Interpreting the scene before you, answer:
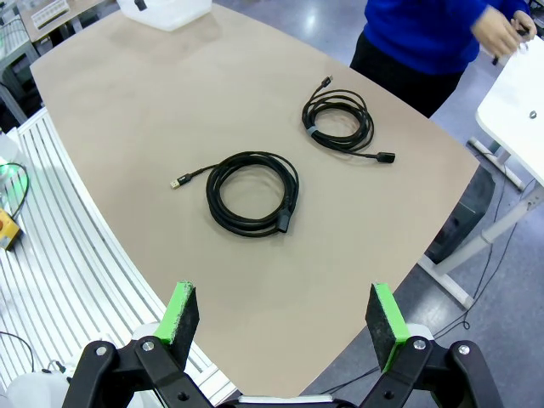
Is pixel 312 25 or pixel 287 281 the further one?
pixel 312 25

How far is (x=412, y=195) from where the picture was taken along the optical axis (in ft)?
1.59

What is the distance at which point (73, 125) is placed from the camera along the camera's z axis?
57.2cm

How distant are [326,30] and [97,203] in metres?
2.48

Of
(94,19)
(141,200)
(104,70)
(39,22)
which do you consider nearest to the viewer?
(141,200)

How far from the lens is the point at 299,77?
618mm

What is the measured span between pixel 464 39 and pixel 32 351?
1.24 metres

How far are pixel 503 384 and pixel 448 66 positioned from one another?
1.40m

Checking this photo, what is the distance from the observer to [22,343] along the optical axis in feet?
1.59

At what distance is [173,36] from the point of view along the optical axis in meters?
0.71

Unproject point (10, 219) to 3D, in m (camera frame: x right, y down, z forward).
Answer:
(-0.656, 0.023, 0.565)

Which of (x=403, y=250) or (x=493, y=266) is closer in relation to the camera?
(x=403, y=250)

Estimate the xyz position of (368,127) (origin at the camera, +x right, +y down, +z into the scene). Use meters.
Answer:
(0.174, -0.152, 0.537)

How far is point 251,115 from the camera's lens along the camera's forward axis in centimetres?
56.5

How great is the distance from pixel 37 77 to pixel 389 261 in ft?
3.44

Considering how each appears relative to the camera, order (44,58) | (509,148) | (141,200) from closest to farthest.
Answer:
(141,200)
(509,148)
(44,58)

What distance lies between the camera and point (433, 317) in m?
1.19

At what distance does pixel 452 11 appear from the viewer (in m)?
0.47

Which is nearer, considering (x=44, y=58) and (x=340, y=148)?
(x=340, y=148)

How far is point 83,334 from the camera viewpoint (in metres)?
0.51

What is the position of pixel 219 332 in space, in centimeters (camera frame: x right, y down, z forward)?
(-7.3, 16.4, 38.8)

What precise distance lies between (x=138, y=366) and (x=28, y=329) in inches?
27.47

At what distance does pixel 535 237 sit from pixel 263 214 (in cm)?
179.2
